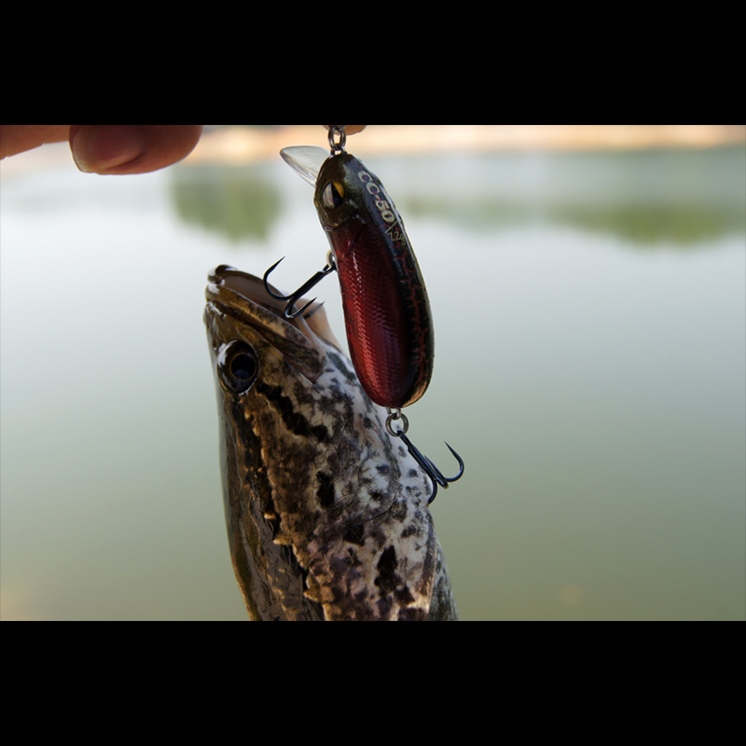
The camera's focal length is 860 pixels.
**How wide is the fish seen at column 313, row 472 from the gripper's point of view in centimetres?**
4.0

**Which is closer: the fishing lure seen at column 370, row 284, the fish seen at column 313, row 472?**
fishing lure

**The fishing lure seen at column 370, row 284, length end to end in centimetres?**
6.8

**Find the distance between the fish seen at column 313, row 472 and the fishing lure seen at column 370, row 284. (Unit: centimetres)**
5.2

